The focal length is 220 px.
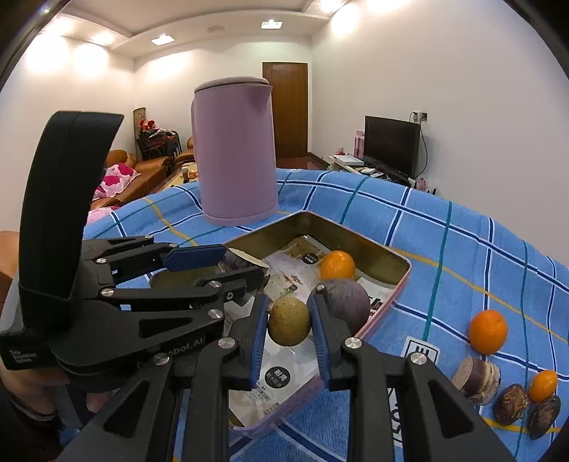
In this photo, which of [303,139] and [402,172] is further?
[303,139]

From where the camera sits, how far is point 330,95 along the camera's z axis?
276.3cm

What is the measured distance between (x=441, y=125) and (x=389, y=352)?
66.20 inches

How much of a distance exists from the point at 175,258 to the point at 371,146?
2178 millimetres

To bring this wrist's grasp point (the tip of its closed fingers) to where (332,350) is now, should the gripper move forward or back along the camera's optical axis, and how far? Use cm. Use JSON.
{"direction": "back", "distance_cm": 5.5}

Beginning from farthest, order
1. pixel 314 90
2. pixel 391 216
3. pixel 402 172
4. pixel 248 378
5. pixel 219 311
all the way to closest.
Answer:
pixel 314 90 > pixel 402 172 > pixel 391 216 > pixel 219 311 > pixel 248 378

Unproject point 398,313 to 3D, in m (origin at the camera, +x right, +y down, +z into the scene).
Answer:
(0.111, 0.068, 0.189)

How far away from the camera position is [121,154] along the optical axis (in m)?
2.364

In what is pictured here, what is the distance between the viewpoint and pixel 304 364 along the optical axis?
15.1 centimetres

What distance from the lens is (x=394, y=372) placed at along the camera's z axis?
62mm

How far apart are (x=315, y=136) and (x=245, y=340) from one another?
4.263 metres

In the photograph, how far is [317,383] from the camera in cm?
10.7

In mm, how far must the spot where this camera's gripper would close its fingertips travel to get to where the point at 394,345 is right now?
110

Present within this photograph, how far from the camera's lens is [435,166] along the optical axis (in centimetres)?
127.8

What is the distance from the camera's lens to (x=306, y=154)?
4208 millimetres

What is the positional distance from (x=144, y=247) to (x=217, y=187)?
19.7 centimetres

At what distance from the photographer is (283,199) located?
407mm

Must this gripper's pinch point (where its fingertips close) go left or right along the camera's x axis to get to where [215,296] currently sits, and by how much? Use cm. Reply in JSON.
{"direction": "left", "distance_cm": 3.8}

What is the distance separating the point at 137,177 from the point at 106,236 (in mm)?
2744

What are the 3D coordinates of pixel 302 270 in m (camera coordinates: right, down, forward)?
(0.017, 0.029, 0.242)

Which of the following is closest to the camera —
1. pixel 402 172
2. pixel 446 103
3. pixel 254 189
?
pixel 254 189

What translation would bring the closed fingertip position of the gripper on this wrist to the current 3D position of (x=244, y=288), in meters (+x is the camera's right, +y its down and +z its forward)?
(-0.028, -0.009, 0.005)

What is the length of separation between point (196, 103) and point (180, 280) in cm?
25.5

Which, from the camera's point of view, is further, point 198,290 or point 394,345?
point 394,345

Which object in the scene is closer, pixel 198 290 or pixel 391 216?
pixel 198 290

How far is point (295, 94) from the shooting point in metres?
3.490

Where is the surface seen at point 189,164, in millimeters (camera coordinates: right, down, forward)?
(-1033, -845, 2037)
